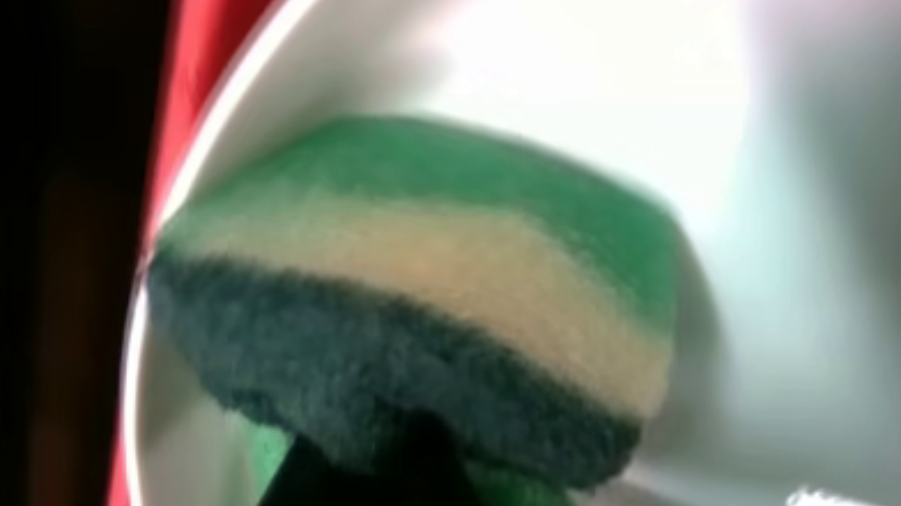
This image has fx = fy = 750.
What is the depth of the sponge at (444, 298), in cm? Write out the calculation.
Real span ≈ 6.0 cm
Edges: (147, 279), (672, 314)
Apparent span = √((672 − 147)² + (314 − 279)²) = 526 px
Depth = focal length × real span ÷ apparent span = 750 × 6.0 ÷ 526 = 8.6 cm
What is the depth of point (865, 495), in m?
0.09
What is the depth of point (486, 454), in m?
0.09
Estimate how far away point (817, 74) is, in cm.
7.4
